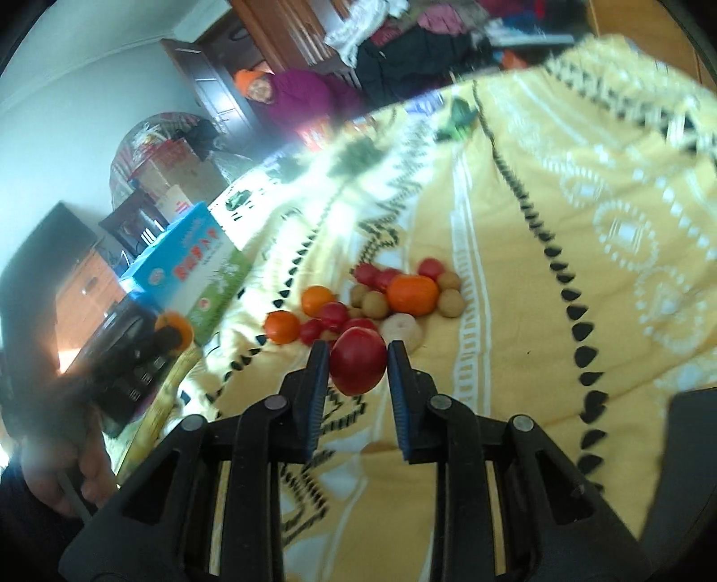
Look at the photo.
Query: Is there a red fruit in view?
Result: Yes
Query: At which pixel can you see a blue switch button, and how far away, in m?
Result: I can't spot any blue switch button.
